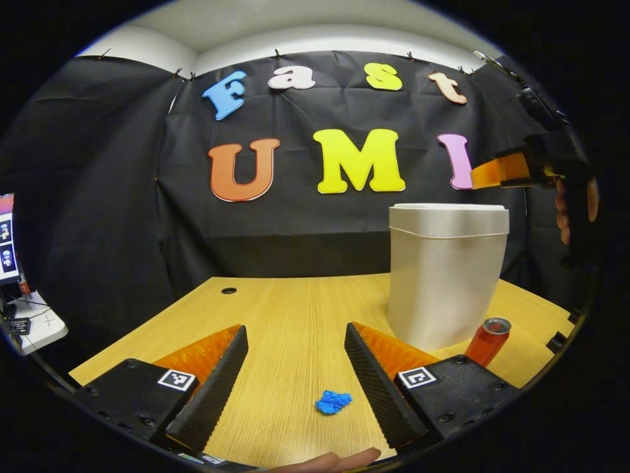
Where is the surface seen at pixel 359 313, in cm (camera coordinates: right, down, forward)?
(10.6, 19.8, 44.3)

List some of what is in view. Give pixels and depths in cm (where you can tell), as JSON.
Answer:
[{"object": "pop can", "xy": [487, 341]}, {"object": "bench", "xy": [287, 309], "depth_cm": 47.7}, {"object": "crumpled paper", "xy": [333, 401]}, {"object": "garbage bin", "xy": [445, 276], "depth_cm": 24.9}]

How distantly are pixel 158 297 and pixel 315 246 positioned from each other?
0.658 metres

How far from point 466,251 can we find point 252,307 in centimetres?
47.7

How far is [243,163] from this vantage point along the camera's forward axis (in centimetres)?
71.1

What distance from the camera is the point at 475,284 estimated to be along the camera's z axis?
24.8 centimetres

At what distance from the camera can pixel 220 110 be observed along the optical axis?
0.684 metres

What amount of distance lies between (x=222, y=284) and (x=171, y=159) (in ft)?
1.956

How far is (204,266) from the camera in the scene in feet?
2.437

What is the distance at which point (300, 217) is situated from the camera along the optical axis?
0.723 m

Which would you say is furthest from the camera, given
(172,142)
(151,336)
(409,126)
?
(409,126)

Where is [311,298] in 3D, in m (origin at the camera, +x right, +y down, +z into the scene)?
(-0.008, 0.189, 0.540)

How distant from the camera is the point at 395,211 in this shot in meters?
0.358

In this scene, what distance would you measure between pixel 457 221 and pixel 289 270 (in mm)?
596

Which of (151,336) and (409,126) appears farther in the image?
(409,126)

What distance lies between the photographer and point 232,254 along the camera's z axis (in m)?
0.726

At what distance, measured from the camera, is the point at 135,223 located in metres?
0.547

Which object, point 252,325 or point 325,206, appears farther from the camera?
point 325,206
